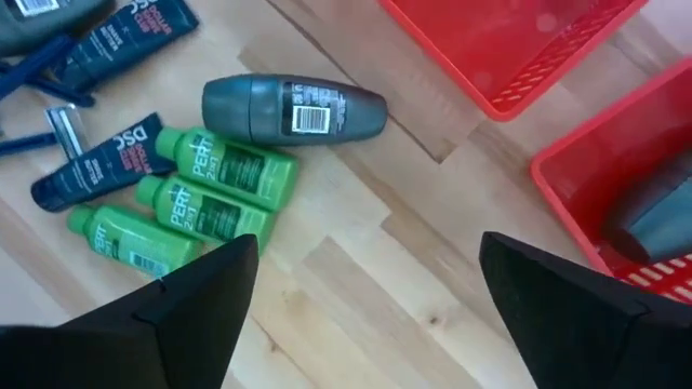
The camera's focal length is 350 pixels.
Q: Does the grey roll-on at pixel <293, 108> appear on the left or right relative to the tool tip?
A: The side of the gripper that the grey roll-on at pixel <293, 108> is on is the left.
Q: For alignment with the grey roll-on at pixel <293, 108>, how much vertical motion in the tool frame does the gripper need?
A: According to the wrist camera, the grey roll-on at pixel <293, 108> sits relative to the claw's center line at 29 millimetres up.
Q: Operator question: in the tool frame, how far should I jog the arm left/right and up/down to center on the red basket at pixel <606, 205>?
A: Aligning the claw with the red basket at pixel <606, 205> in gripper coordinates takes 154 millimetres to the right and 28 millimetres down.
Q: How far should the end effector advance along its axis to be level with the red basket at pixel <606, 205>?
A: The remaining forward travel before the fingers are even with the red basket at pixel <606, 205> is 106 millimetres.
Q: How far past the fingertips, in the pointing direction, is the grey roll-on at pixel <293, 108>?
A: The along-axis distance from the fingertips to the grey roll-on at pixel <293, 108> works out to 117 millimetres.
